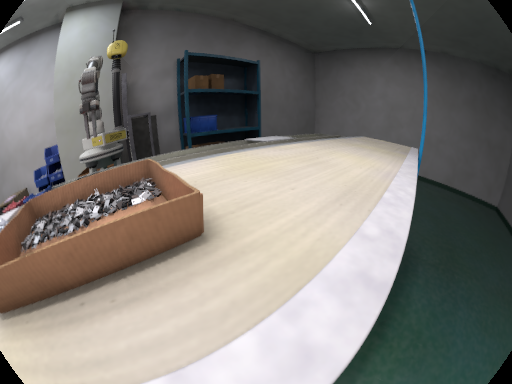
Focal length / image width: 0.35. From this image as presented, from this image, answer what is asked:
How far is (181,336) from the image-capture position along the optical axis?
3.41 inches

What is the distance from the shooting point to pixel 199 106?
2.430m

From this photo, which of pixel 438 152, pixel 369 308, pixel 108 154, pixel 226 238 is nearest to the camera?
pixel 369 308

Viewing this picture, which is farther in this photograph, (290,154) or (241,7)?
(241,7)

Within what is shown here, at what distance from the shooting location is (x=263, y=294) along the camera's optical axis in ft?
0.407

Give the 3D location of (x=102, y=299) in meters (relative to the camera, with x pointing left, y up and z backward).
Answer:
(0.133, -0.093, -0.097)

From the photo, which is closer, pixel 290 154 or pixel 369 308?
pixel 369 308

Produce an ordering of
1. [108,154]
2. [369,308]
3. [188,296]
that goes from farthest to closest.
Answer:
[108,154] → [188,296] → [369,308]

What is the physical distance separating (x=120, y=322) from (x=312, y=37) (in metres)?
4.457

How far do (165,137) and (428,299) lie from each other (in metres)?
3.260

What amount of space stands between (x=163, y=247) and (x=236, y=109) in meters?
3.071

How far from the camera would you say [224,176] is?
383 mm

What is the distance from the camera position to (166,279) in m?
0.133

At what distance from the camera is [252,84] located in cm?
265.8

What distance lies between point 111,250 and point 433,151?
14.359 ft

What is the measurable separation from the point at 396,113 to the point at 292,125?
7.879 ft

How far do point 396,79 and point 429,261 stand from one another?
3.604 metres

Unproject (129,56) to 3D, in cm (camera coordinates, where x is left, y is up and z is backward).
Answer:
(166.4, 178.3, -149.2)

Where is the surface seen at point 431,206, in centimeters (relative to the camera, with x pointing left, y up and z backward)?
(-251.3, -20.8, -172.5)

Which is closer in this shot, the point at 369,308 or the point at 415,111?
the point at 369,308

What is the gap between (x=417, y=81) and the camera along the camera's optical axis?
2.099 metres

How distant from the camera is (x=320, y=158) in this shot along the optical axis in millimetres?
535

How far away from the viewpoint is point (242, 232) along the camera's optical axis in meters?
0.201
